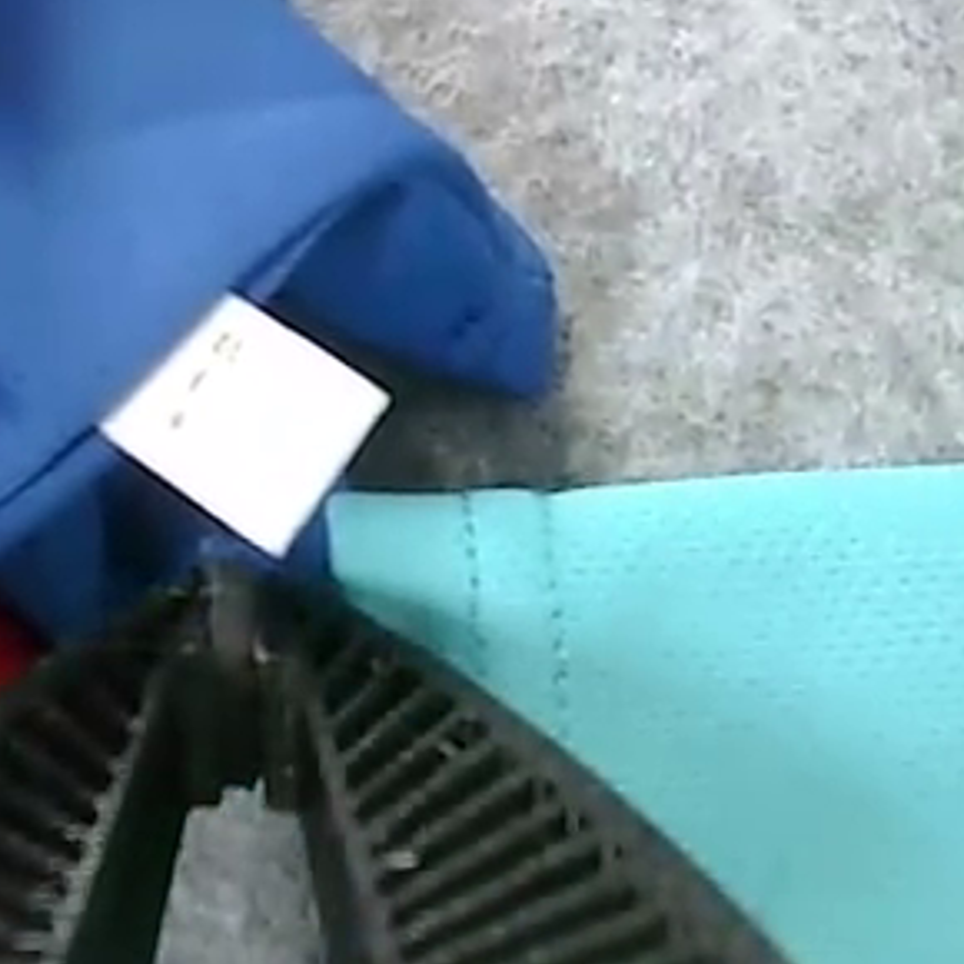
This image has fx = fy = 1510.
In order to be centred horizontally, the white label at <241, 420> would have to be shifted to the right.
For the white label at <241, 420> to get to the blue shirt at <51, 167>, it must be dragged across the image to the left.
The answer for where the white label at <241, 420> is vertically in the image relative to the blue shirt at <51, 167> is down.
